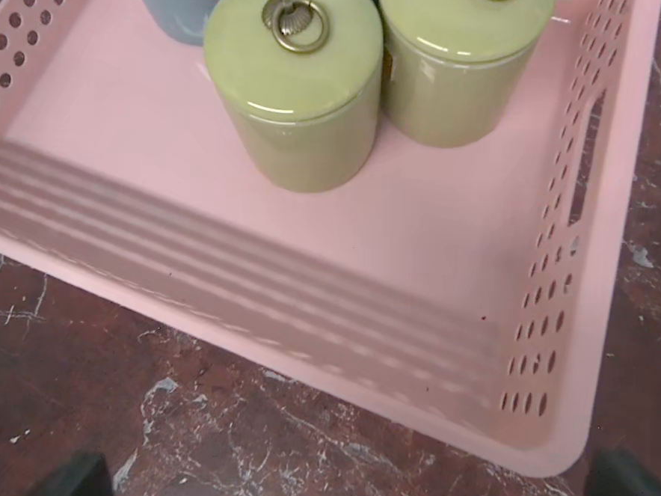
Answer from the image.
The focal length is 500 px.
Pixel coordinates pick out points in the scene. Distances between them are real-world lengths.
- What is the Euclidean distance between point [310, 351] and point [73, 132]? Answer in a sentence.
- The distance from point [310, 351] to point [73, 132] is 7.5 inches.
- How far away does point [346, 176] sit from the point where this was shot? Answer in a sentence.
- The z-distance from the camera to point [346, 176] is 11.0 inches.
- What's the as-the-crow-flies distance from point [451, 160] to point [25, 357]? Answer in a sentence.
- Measured point to point, point [451, 160] and point [25, 357] are 9.9 inches apart.
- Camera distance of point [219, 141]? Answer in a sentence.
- The camera depth at point [219, 141] is 11.8 inches.
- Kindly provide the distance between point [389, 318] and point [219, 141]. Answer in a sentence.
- The actual distance between point [389, 318] and point [219, 141] is close to 5.5 inches.
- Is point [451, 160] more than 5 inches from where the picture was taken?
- Yes
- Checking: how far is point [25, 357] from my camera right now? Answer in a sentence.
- Point [25, 357] sits 11.0 inches from the camera.
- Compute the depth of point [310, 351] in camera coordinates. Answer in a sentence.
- The camera depth at point [310, 351] is 10.6 inches.
